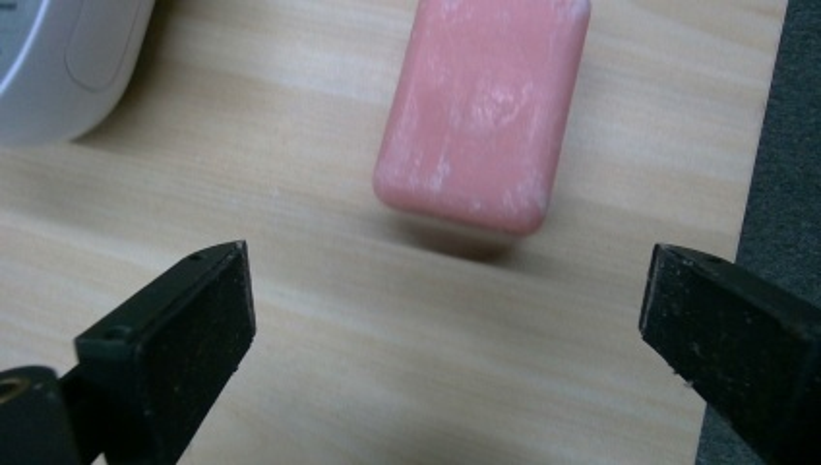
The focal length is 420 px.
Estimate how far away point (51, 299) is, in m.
0.17
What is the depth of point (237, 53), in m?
0.17
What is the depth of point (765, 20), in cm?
14.5
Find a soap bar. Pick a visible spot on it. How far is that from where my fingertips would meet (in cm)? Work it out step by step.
Where the fingertips would meet: at (443, 256), depth ≈ 11.2 cm
Soap bar: at (481, 111), depth ≈ 12.1 cm
Ahead = object depth - fingertip depth = 12.1 - 11.2 = 0.9 cm
Right of the fingertips ≈ 1.2 cm
Down from the fingertips ≈ -4.1 cm
Distance = √(ahead² + right² + down²) = √(0.9² + 1.2² + (-4.1)²) = 4.4 cm
